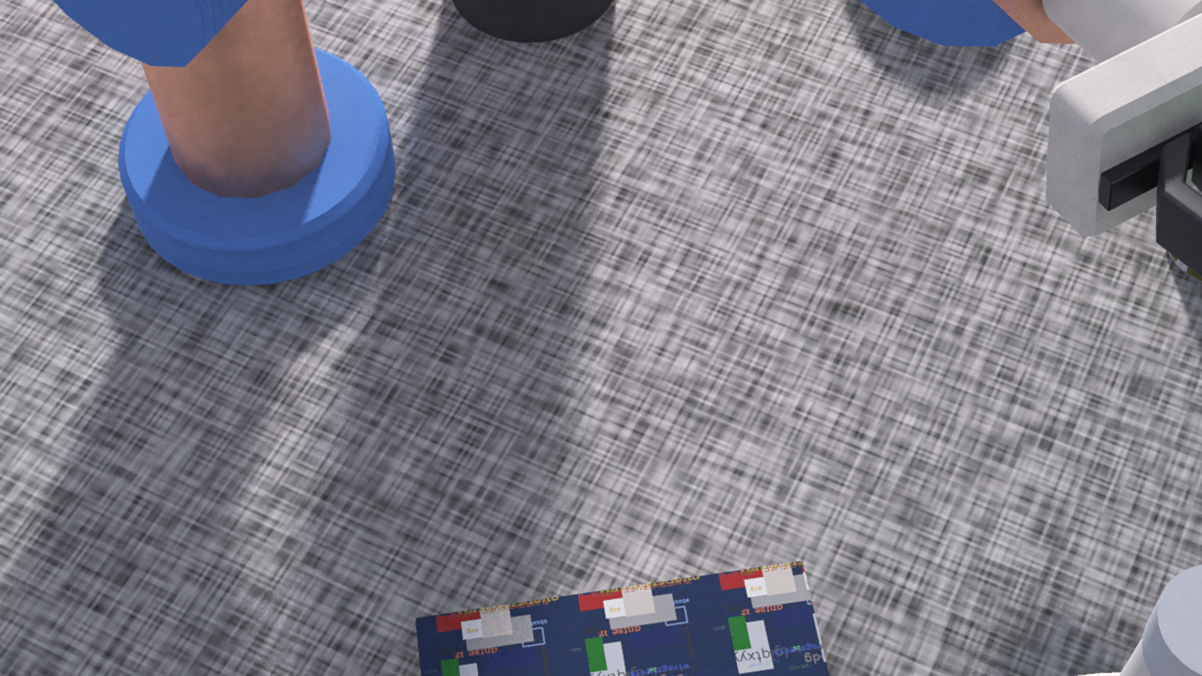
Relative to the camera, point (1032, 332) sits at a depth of 0.84m.
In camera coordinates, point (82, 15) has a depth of 0.75m.
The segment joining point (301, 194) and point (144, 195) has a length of 0.07m.
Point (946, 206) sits 0.88m from the camera.
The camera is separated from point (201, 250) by 0.84m.
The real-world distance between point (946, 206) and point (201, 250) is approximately 0.35m.
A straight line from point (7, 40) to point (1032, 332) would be 0.53m long.
